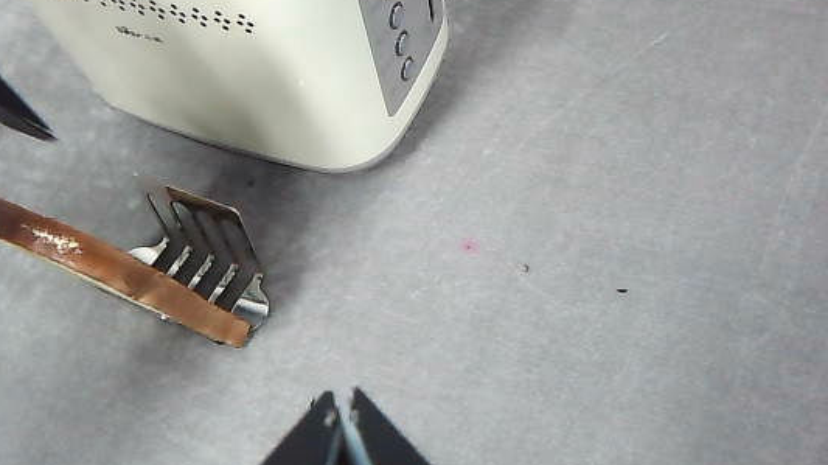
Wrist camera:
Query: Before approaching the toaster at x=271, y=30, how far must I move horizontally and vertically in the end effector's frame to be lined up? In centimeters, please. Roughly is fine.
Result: Left: 3 cm / up: 6 cm.
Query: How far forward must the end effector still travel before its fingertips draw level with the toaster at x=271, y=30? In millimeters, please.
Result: 252 mm.
